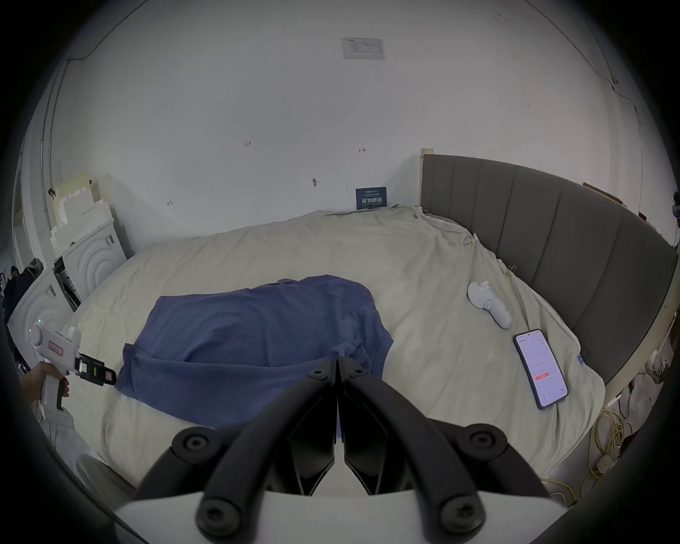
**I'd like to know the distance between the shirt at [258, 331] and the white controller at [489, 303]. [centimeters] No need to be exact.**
roughly 49 centimeters

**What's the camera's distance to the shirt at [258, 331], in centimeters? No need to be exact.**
roughly 38 centimeters

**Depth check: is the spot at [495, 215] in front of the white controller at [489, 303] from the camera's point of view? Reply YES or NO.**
NO

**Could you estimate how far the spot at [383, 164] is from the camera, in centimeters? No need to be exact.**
roughly 99 centimeters

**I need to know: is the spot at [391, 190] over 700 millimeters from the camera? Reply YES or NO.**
YES

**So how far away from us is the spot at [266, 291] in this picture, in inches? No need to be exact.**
roughly 18 inches

